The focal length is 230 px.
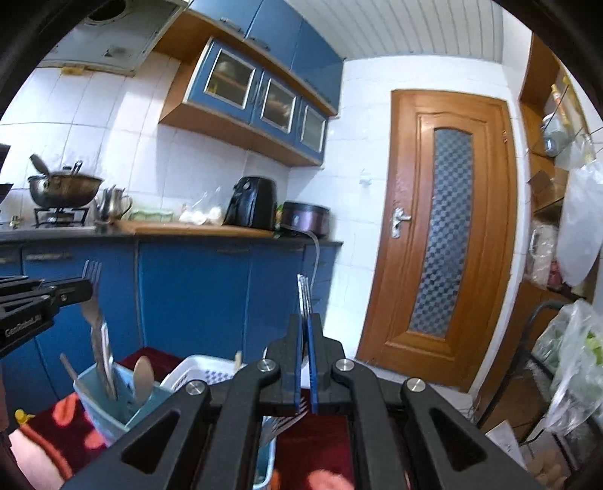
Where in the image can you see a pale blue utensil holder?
[108, 403]

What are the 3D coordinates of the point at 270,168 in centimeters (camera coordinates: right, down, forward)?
(-23.6, -68.1, 158.9)

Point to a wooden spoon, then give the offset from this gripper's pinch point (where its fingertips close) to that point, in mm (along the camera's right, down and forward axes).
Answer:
(143, 377), offset (-134, 60, 13)

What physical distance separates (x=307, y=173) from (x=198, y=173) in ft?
2.781

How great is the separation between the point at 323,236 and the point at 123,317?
3.970 ft

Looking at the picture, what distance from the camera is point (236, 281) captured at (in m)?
0.896

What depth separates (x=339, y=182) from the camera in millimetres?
1546

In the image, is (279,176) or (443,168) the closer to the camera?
(443,168)

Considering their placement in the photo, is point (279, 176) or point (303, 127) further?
point (279, 176)

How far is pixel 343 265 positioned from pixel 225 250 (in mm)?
937

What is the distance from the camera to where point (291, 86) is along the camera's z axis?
1.125 metres

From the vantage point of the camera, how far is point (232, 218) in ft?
3.785

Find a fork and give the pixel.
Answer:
(94, 316)

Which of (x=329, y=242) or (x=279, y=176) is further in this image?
(x=279, y=176)

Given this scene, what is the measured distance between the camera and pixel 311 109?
133.1 cm

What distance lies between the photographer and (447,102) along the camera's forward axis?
1.017 m

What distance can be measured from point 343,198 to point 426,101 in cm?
93.7

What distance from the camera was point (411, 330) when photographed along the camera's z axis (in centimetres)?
128.6

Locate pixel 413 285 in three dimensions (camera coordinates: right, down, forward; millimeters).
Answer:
(665, 145, 1265)

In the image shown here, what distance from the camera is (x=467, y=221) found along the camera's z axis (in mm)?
1075
